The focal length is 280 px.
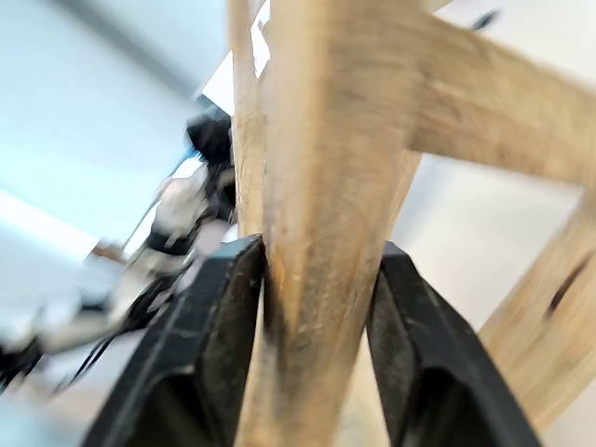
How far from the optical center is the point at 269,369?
0.265 feet

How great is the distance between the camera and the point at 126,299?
381 mm

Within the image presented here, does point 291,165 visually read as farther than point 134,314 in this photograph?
No

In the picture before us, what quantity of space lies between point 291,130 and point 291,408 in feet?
0.250

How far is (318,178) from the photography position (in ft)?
0.202

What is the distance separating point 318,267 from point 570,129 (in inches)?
3.49

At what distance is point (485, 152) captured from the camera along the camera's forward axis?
77 millimetres

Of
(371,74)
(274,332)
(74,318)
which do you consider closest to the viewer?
(371,74)

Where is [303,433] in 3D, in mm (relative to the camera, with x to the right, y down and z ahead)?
(0, 61, 86)

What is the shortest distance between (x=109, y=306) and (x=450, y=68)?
0.452 metres

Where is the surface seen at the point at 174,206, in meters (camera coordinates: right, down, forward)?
(-0.160, -0.033, 0.350)

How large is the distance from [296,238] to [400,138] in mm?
32

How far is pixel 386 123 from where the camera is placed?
0.198ft

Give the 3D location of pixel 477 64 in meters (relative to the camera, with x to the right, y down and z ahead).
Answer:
(0.040, -0.039, 0.066)

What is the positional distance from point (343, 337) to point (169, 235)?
0.344 m

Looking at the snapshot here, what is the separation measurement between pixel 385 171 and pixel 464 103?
28mm

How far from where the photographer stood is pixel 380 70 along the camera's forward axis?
0.187 ft

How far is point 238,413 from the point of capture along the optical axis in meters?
0.066

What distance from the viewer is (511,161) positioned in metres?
0.082

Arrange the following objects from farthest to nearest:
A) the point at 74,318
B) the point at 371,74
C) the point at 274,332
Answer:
1. the point at 74,318
2. the point at 274,332
3. the point at 371,74

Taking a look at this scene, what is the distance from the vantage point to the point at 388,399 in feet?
0.209

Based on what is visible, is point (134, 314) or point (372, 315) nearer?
point (372, 315)

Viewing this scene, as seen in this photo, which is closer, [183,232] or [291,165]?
[291,165]
